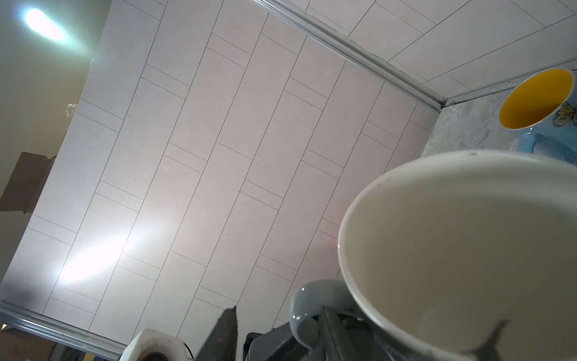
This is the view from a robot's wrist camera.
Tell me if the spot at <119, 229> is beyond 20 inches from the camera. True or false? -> true
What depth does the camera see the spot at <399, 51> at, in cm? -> 63.3 centimetres
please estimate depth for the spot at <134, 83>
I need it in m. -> 0.648 metres
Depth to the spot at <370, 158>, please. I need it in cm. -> 74.8 centimetres
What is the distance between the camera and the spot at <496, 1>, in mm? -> 425 millimetres
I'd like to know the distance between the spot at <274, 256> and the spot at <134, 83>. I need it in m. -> 0.617 metres
